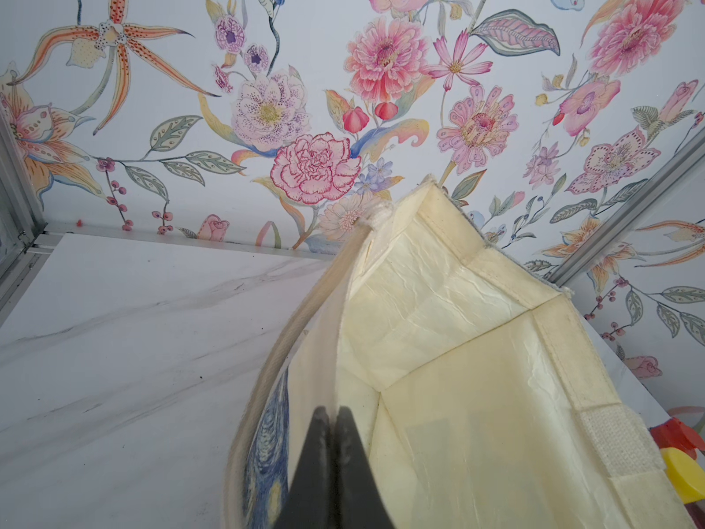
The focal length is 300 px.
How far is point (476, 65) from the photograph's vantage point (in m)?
0.47

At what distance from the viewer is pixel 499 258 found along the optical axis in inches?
9.13

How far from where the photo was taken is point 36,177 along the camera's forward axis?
1.339ft

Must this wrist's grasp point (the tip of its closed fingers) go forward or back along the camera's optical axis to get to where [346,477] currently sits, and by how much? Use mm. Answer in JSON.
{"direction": "back", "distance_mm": 28}

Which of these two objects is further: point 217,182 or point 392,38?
point 217,182

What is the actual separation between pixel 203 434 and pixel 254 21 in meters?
0.47

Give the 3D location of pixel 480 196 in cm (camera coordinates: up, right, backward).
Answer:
(13.7, 27.0, -65.1)

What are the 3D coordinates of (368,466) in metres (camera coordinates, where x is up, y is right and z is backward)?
(-0.045, 0.004, -0.072)

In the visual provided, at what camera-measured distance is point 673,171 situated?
2.233ft

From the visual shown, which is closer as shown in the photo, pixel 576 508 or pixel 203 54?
pixel 576 508

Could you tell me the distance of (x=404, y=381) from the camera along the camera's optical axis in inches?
14.29

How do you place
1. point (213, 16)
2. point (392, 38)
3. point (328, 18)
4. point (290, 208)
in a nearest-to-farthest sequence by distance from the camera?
point (213, 16) → point (328, 18) → point (392, 38) → point (290, 208)

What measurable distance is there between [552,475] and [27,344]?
536mm

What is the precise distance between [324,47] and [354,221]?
29.1 centimetres

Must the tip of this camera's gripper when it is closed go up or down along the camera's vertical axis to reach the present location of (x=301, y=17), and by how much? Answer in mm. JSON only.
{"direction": "up", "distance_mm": 343}

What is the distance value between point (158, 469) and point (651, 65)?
90.8 centimetres

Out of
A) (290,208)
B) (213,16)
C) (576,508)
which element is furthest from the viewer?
(290,208)

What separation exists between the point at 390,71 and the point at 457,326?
0.36 m

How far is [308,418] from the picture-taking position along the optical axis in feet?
0.34

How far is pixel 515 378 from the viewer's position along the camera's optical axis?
0.25 m

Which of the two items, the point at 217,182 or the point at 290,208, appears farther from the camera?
the point at 290,208

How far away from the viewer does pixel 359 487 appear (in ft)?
0.21

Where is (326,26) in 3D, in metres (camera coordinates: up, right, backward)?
(0.293, -0.035, -0.381)

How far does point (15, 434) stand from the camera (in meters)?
0.27

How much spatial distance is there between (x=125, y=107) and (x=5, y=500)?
1.367ft

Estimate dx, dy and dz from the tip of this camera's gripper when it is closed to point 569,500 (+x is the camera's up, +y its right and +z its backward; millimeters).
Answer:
(-101, 152, -118)

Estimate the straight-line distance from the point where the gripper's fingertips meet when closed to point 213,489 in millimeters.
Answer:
302
